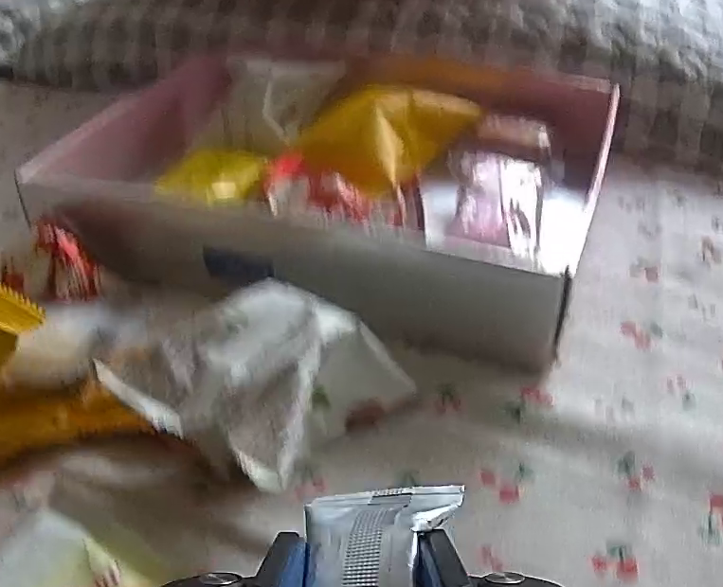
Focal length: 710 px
> Please compute the straight-line distance between the spot at pixel column 389, row 541 and the spot at pixel column 608, row 229.
[A] 0.117 meters
[B] 0.383 meters
[C] 0.174 meters
[D] 0.258 meters
D
> For my depth test, please say which of the spot at pixel column 389, row 541 and the spot at pixel column 418, row 136 is the farther object.
[A] the spot at pixel column 389, row 541
[B] the spot at pixel column 418, row 136
B
> Which of the spot at pixel column 608, row 229 and the spot at pixel column 9, row 202 is the camera farther from?
[A] the spot at pixel column 608, row 229
[B] the spot at pixel column 9, row 202
B
> Which is farther from the spot the photo was taken from, the spot at pixel column 254, row 266 or the spot at pixel column 170, row 8?
[A] the spot at pixel column 170, row 8
[B] the spot at pixel column 254, row 266
A
> i need the depth for the spot at pixel column 28, row 427
[A] 0.108 meters
[B] 0.220 meters
B
> Determine the distance from the spot at pixel column 418, row 136 to the spot at pixel column 9, row 202.
[A] 1.105 meters
[B] 0.247 meters
[C] 0.408 meters
[D] 0.671 meters
B
> Measure the straight-line distance from the spot at pixel column 170, row 8 to the spot at pixel column 28, row 427.
[A] 0.386 meters
[B] 0.724 meters
A
